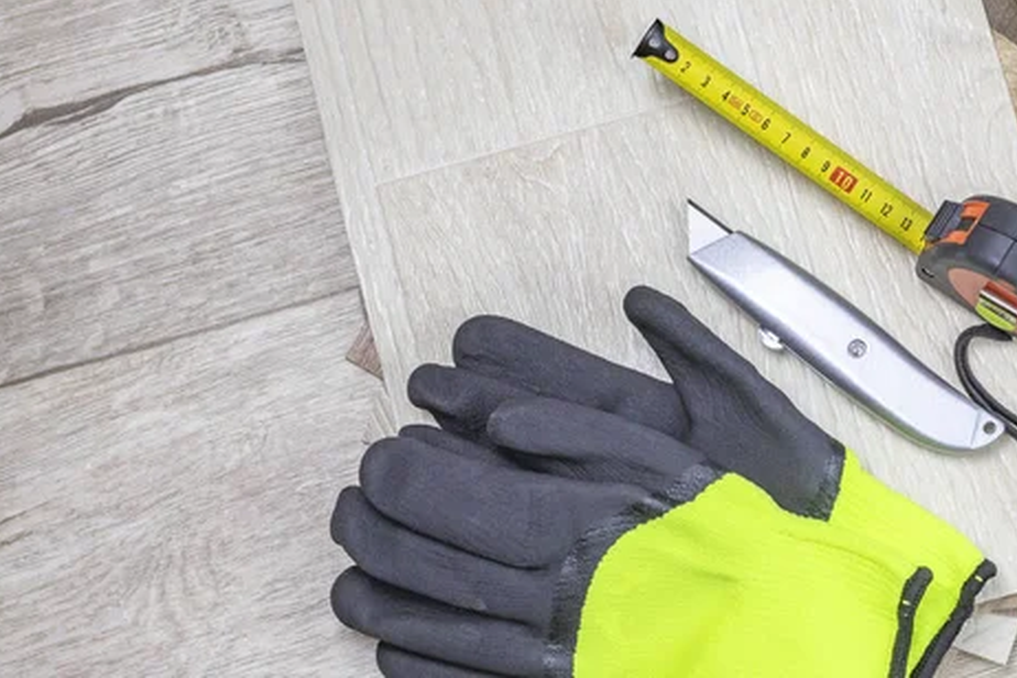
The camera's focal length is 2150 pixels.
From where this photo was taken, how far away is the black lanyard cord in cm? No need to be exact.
87 centimetres.
